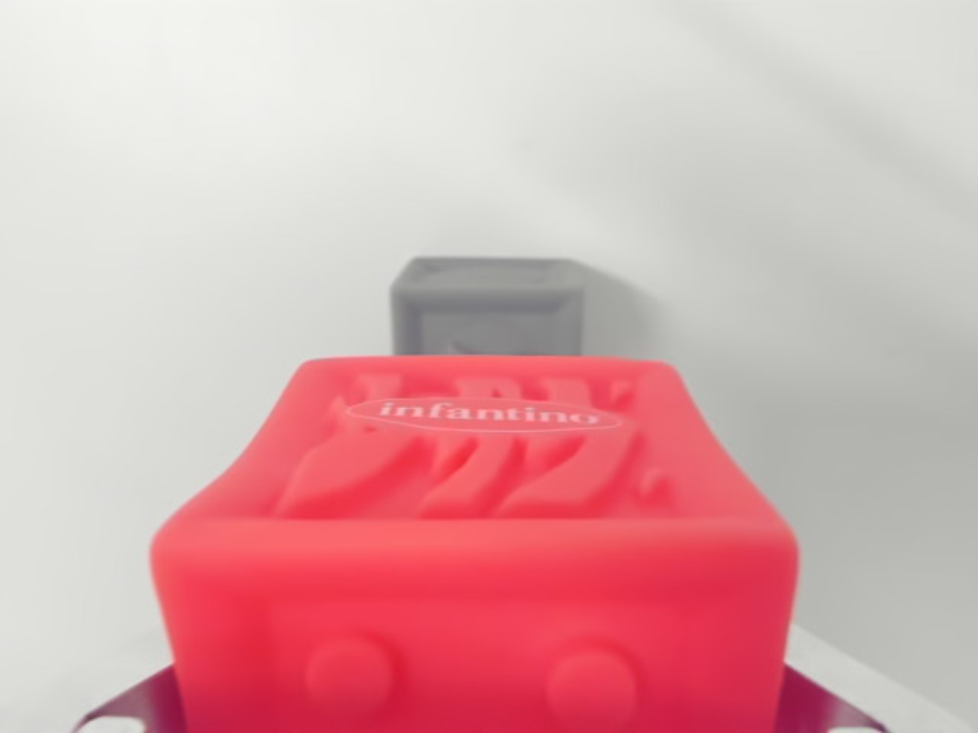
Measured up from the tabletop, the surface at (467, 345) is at 46 millimeters.
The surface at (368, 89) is 0 millimeters above the tabletop.
